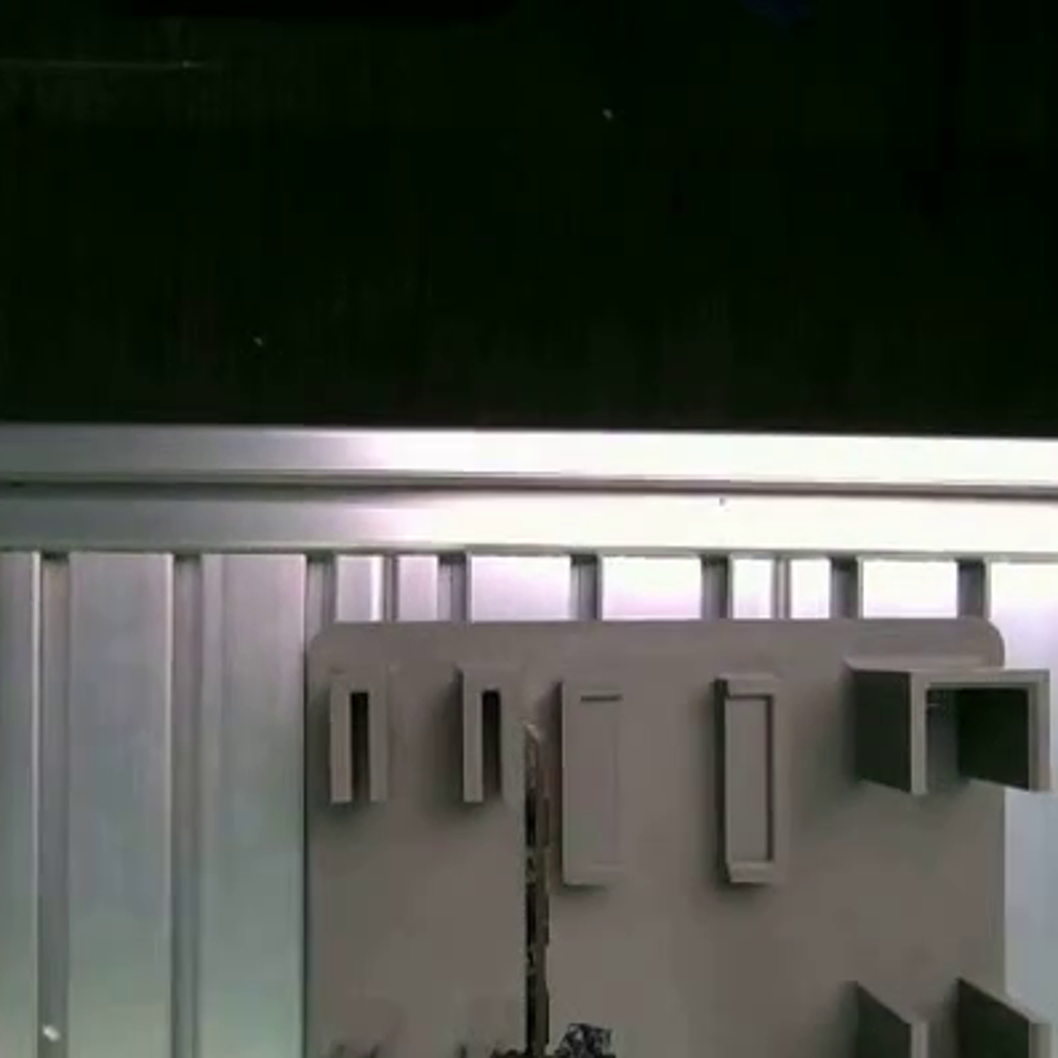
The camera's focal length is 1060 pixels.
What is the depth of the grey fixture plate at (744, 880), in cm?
31.6
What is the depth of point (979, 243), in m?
1.129
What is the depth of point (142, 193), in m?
1.091
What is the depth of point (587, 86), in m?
1.117
